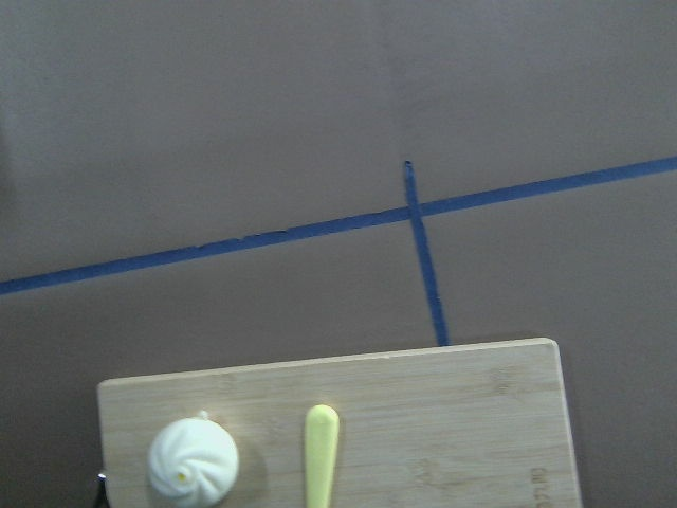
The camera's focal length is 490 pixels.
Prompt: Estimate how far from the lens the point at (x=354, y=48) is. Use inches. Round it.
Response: 15 inches.

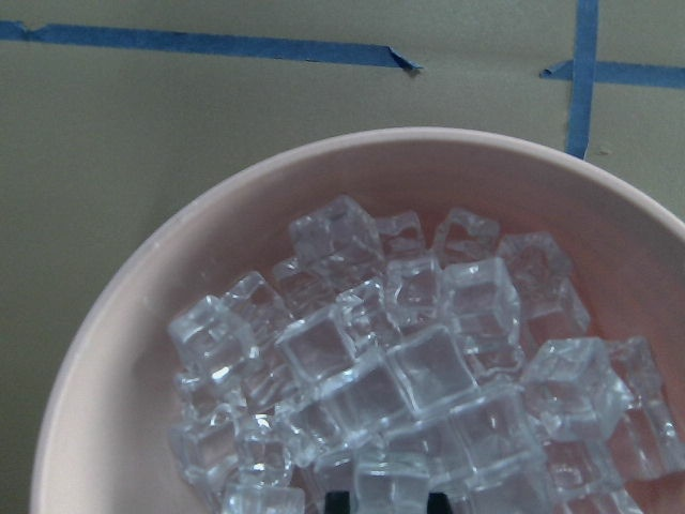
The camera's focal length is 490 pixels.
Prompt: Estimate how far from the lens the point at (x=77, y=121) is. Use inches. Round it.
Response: 9 inches.

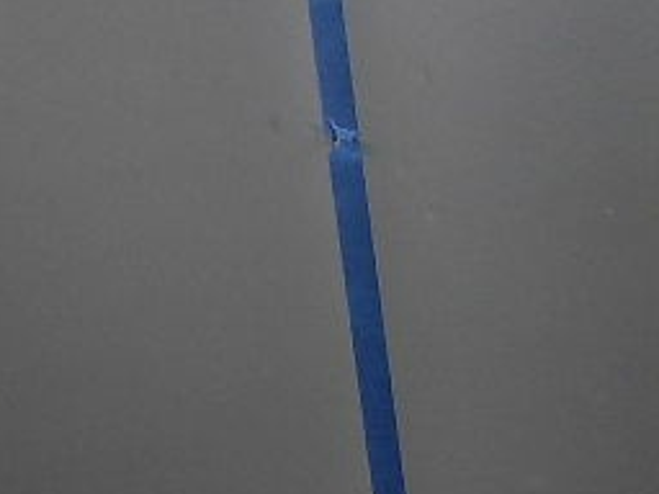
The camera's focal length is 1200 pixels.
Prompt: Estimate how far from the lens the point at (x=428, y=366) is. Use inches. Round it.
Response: 14 inches.

